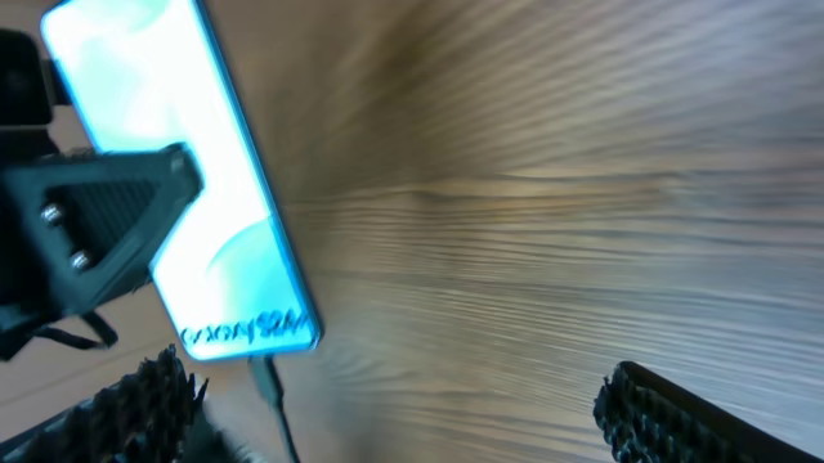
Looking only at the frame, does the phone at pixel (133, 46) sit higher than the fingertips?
Yes
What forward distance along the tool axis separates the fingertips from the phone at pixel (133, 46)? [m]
0.093
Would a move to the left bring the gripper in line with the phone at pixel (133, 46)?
Yes
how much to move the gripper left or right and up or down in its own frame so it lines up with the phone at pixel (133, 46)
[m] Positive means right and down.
-0.101, -0.069
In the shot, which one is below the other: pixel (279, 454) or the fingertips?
Pixel (279, 454)
